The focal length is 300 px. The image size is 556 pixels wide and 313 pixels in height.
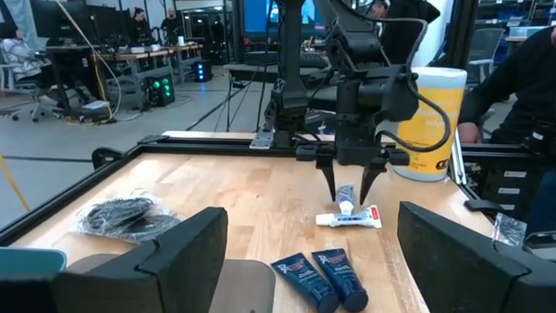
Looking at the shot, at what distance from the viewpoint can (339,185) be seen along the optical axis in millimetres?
582

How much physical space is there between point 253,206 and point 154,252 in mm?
458

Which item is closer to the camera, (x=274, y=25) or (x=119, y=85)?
(x=274, y=25)

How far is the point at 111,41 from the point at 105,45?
0.159m

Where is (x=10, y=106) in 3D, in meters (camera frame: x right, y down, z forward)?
(-3.886, -0.719, 4.397)

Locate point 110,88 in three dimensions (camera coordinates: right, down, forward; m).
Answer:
(-2.431, -0.987, 4.381)

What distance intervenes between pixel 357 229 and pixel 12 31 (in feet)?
16.884

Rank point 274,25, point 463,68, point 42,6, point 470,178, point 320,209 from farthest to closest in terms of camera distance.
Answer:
point 42,6
point 274,25
point 470,178
point 463,68
point 320,209

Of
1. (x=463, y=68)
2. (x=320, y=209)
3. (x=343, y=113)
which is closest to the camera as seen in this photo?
(x=343, y=113)

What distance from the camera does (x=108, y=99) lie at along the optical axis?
434.2 centimetres

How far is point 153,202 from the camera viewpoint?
0.497 meters

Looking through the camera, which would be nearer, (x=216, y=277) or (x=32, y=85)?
(x=216, y=277)

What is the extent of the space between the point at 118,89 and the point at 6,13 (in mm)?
1451

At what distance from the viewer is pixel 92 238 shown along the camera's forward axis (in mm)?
446

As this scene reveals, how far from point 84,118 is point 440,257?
4720mm

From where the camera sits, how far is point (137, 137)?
3348 millimetres

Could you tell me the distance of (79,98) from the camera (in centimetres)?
423.8

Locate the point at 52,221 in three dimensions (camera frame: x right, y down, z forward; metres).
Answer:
(-0.367, 0.106, 0.489)

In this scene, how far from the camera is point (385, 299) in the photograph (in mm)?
332

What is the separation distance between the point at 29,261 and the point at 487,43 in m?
4.411

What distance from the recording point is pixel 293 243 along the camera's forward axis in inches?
16.86

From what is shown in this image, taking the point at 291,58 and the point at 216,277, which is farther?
the point at 291,58

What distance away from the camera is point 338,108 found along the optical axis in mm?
472
